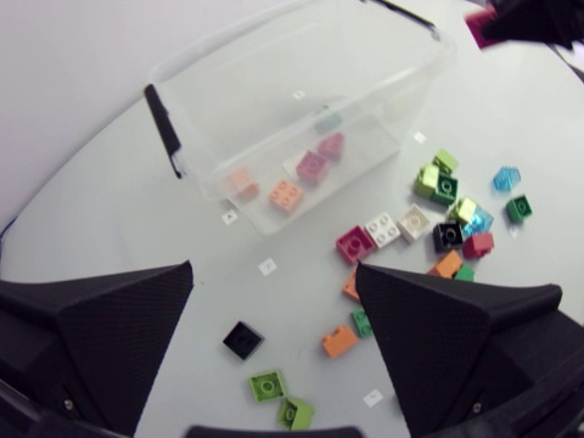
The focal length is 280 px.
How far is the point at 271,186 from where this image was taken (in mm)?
237

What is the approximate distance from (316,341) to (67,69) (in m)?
0.61

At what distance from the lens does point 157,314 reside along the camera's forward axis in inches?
2.99

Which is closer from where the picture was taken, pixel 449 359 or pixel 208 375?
pixel 449 359

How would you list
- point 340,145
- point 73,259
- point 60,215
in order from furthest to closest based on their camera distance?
point 60,215 > point 73,259 > point 340,145

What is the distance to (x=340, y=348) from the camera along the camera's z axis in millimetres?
250

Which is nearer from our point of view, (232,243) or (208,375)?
(208,375)

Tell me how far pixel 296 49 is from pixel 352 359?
384 mm

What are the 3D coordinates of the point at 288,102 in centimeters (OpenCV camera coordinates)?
(-0.3, -16.7, 37.2)

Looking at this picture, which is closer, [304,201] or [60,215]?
[304,201]

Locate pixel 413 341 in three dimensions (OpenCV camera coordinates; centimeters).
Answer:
(3.5, 3.5, 6.8)

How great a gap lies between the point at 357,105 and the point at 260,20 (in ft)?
0.60

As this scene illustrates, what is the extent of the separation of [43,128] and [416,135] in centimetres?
69.8

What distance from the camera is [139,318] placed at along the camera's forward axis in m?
0.07

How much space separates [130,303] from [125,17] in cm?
55.2

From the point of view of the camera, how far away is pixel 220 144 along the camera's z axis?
0.35 metres

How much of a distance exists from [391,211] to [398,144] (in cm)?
9.2

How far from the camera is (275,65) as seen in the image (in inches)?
12.46

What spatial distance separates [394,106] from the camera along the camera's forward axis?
0.819 ft

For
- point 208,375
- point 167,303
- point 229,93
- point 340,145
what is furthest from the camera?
point 229,93

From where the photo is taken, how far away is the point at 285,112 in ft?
1.25

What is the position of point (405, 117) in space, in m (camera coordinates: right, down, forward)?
(0.134, -0.115, 0.285)

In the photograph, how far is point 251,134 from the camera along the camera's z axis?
37.5 centimetres
